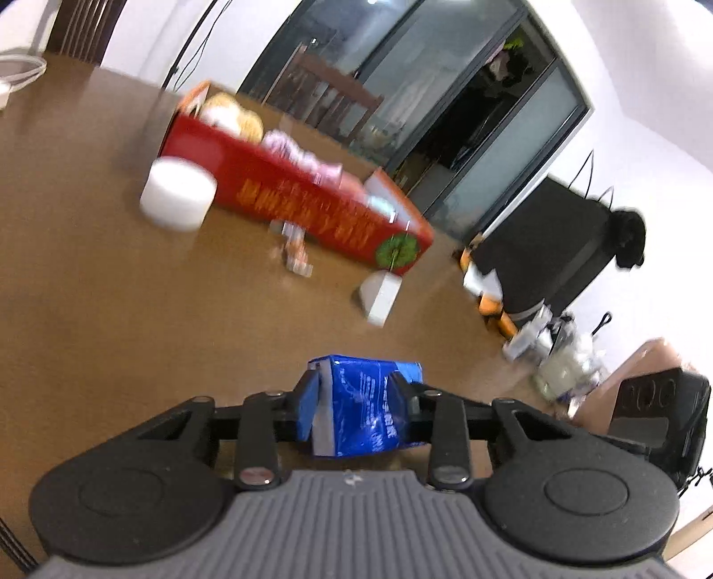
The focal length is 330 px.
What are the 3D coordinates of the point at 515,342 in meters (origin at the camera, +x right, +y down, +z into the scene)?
(0.260, 0.071, 0.491)

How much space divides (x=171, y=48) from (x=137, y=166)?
5.647 feet

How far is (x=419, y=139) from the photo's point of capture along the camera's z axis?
2110mm

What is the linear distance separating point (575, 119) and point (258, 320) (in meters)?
3.276

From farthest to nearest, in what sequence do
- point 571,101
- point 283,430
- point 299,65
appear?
point 571,101, point 299,65, point 283,430

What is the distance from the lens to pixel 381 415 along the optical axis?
155 mm

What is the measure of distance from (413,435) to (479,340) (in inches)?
15.84

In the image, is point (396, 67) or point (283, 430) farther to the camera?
point (396, 67)

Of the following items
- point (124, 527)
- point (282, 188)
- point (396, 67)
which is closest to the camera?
point (124, 527)

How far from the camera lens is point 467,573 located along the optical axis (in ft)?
0.112

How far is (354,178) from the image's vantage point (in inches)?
22.00

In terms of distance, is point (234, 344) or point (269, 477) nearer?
point (269, 477)

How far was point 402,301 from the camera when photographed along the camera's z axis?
392 millimetres

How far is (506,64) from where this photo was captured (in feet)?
7.520

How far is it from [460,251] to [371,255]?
445 millimetres

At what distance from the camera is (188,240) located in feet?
0.764

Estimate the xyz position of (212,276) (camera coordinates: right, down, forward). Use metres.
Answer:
(-0.102, -0.015, 0.223)

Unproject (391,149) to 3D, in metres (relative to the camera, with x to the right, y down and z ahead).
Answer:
(0.256, -1.053, 2.184)

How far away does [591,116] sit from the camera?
2.132 meters

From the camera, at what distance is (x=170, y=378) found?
149 mm

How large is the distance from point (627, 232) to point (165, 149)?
761mm

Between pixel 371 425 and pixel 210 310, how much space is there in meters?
0.124
